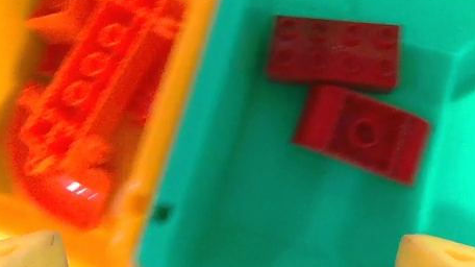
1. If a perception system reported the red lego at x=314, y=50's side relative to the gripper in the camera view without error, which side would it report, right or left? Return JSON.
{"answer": "right"}
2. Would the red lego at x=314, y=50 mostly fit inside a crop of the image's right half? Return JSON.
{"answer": "yes"}
